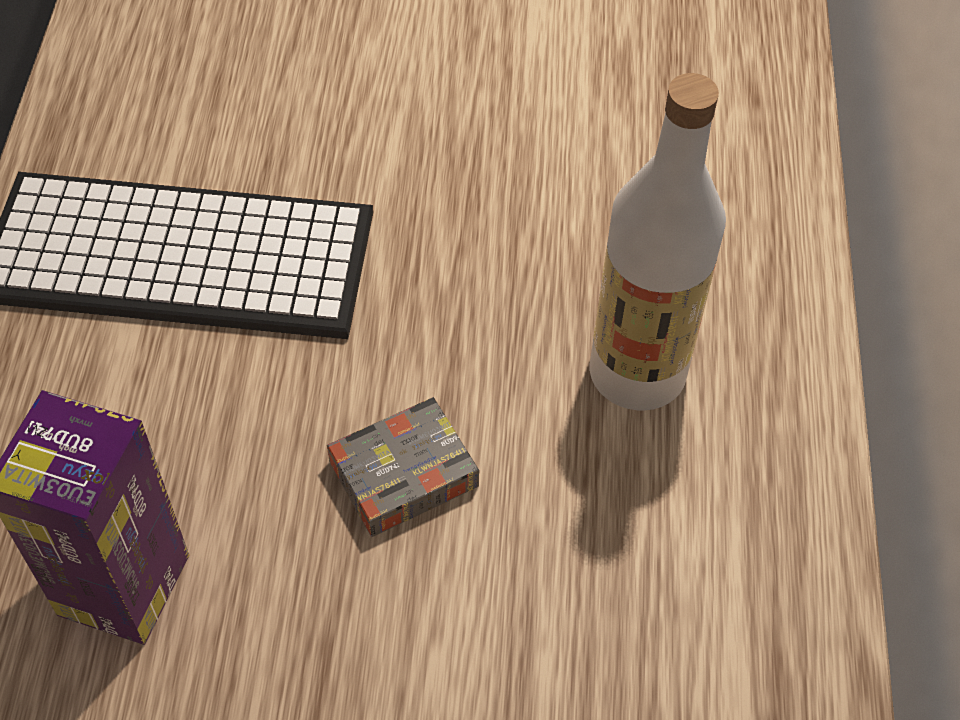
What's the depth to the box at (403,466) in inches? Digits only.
39.4
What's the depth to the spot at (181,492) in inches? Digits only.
40.0
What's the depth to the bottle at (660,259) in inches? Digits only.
35.8
